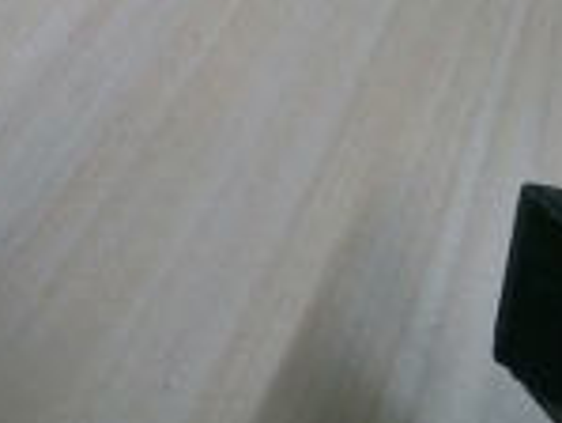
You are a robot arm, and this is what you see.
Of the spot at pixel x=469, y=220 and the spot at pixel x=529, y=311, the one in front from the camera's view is the spot at pixel x=529, y=311.
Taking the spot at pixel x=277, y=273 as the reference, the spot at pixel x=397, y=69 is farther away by 2.1 cm.
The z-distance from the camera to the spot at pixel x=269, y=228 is 12.8 cm.
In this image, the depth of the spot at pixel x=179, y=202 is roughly 12.5 cm.
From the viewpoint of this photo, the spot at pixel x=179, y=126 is 13.1 cm away.
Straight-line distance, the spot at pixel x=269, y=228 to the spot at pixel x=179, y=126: 2.2 cm.
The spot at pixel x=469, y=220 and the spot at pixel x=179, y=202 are 4.6 cm apart.
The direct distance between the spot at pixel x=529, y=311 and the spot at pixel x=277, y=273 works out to 3.9 cm.
